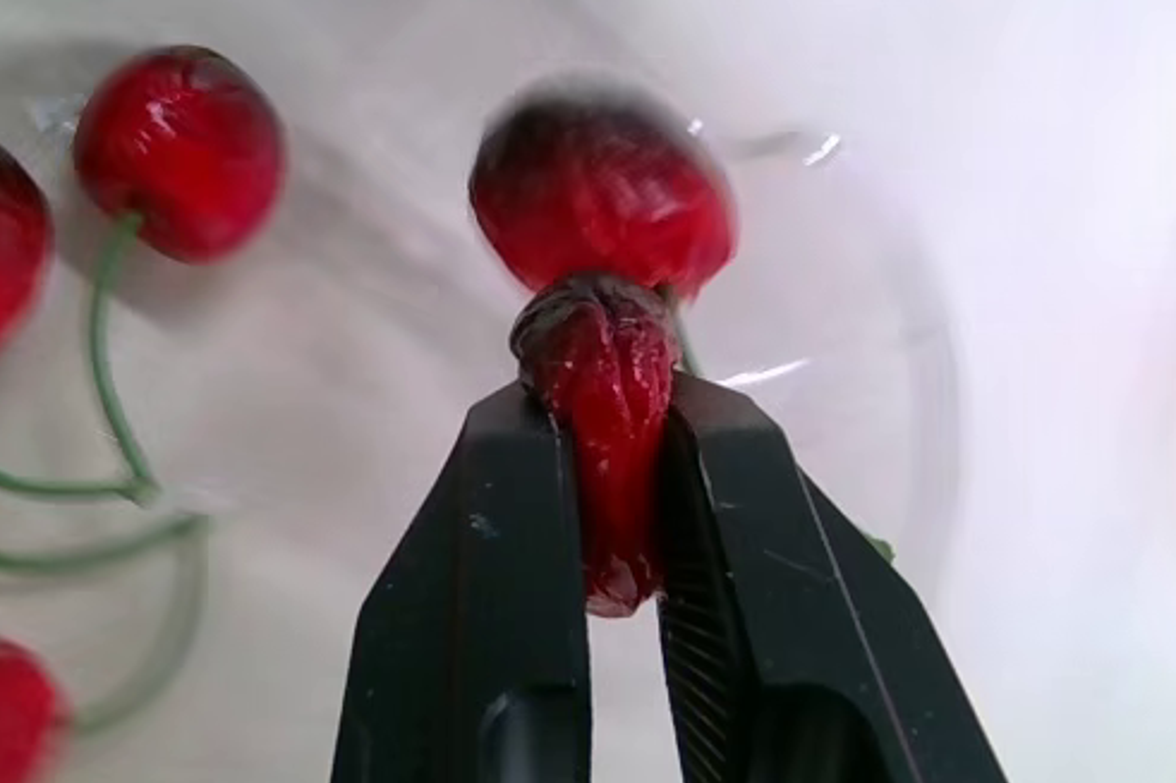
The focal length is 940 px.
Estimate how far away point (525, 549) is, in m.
0.067
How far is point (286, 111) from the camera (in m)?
0.160
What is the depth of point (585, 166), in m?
0.097
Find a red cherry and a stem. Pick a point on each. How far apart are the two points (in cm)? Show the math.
Red cherry: at (176, 144), depth ≈ 13.1 cm
Stem: at (101, 717), depth ≈ 13.7 cm
Offset in the image plane ≈ 8.5 cm
Depth offset = 13.7 - 13.1 = 0.6 cm
Distance = sqrt(offset in the image plane^2 + depth offset^2) = sqrt(8.5^2 + 0.6^2) = 8.5 cm
